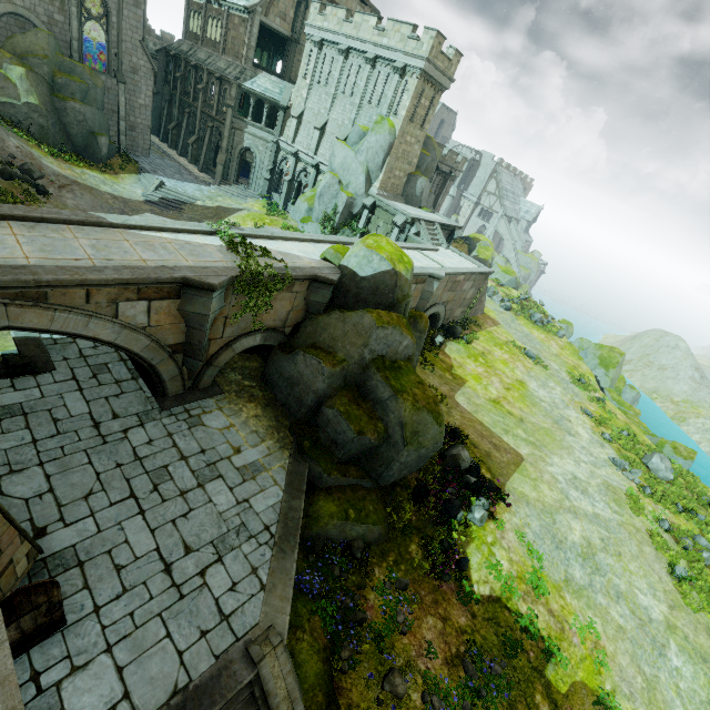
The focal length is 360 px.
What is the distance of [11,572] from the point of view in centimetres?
718

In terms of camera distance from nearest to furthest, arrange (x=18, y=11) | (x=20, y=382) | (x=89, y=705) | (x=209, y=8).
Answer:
(x=89, y=705) < (x=20, y=382) < (x=18, y=11) < (x=209, y=8)

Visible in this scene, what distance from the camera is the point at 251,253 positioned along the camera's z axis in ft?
41.6

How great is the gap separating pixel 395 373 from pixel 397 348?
1009mm

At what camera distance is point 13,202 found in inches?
804

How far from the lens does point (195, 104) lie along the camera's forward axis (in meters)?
37.3

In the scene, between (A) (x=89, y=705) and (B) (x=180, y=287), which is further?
(B) (x=180, y=287)

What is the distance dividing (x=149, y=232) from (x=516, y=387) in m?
22.3

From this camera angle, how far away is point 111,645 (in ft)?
24.0

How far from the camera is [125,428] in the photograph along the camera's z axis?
11320 mm

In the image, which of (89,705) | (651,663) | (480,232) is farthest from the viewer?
(480,232)

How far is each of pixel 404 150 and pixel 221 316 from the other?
79.2 feet

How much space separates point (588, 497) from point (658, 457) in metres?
8.10

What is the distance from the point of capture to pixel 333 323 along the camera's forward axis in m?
14.1

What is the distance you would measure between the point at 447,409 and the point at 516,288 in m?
29.7

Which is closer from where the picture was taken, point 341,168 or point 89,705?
point 89,705

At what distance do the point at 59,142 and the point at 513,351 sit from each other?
39.4 meters

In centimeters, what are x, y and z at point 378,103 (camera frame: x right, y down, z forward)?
(189, -1991, 2812)

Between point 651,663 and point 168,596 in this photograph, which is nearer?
point 168,596

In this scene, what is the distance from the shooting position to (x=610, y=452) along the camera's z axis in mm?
21438

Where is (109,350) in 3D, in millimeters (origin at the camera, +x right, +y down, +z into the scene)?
(-9496, -193, 13719)

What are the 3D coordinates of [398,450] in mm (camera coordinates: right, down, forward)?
(1577, 3453, 12773)

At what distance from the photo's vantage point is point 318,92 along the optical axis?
104 feet
